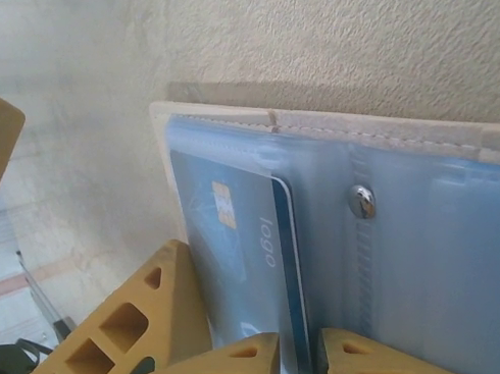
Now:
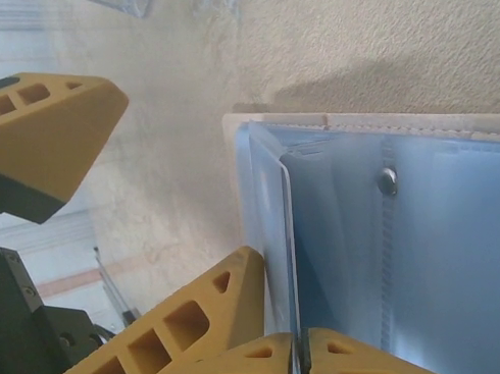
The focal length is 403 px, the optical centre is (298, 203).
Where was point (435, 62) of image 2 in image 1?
[415, 47]
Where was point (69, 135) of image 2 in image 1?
out of view
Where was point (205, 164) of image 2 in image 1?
[135, 163]
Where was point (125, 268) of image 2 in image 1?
[52, 274]
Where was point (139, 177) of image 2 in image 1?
[60, 176]
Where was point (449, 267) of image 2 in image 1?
[434, 293]
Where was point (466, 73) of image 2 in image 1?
[456, 62]
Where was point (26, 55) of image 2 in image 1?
out of view
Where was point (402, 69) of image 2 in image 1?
[373, 56]
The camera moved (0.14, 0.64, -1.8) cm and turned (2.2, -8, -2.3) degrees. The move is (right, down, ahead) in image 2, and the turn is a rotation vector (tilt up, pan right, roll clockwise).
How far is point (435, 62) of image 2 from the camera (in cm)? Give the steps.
Same point in image 1: (415, 47)
Lens distortion: small
Without the rotation = (415, 47) rotated by (-2.2, 8, 2.3) degrees = (483, 63)
Disparity in x = 483 − 435 = 48 px
Pixels from centre = 483 − 298 = 185 px
Depth = (focal length × move right − pixels from centre × move ahead) / disparity = (403 × 0.14 − 185 × (-1.8)) / 48 = (56.42 − (-333)) / 48 = 389.42 / 48 = 8.1 cm
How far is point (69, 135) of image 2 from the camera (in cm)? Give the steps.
Same point in image 1: out of view, so can't triangulate
Depth ≈ 16.7 cm
